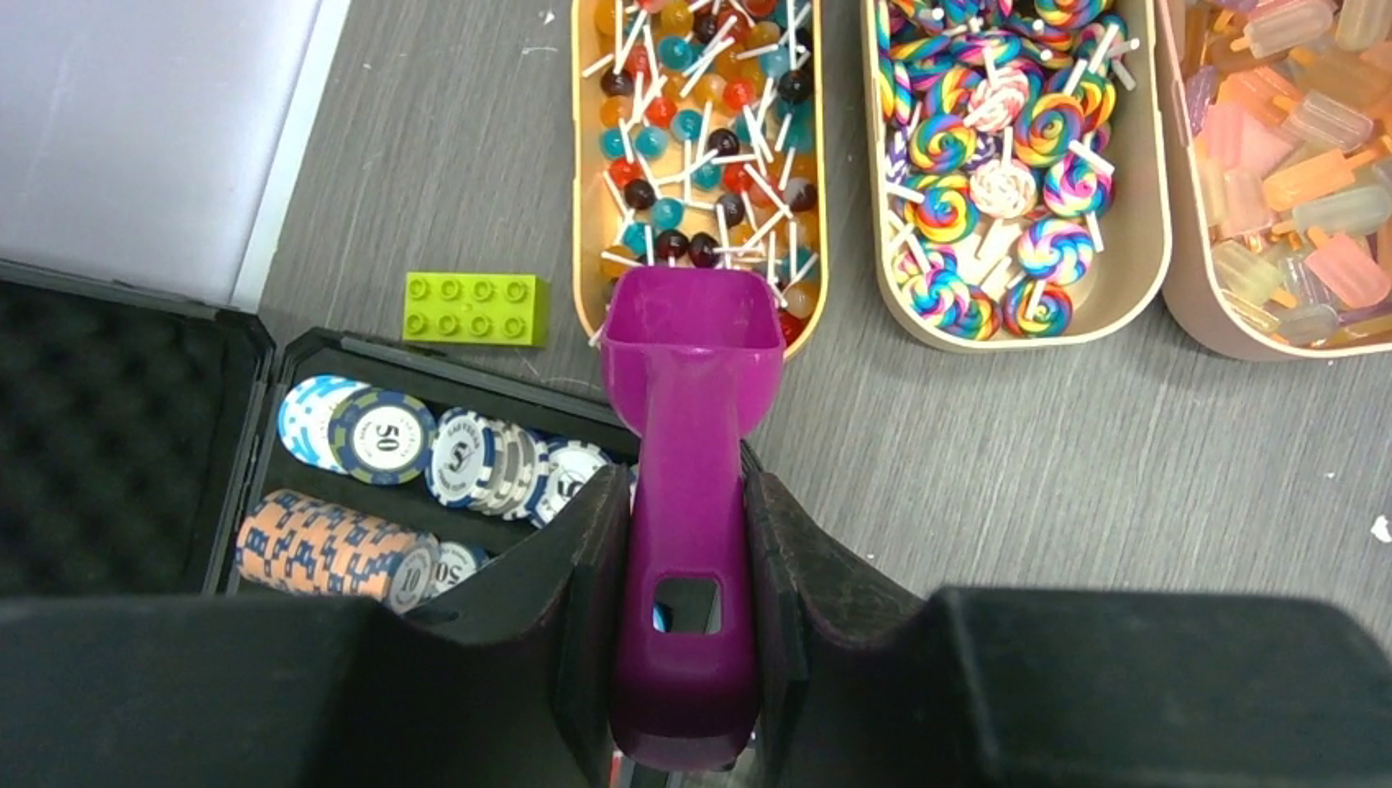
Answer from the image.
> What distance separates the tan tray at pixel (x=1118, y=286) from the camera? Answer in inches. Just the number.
10.9
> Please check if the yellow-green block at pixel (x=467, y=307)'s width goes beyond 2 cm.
Yes
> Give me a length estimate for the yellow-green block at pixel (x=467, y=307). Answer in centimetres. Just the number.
6.6
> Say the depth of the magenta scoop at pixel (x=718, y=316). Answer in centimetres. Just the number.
25.9
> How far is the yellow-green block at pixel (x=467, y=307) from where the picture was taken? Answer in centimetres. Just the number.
32.1
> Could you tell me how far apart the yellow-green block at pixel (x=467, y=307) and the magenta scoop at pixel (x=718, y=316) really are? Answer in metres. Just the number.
0.128
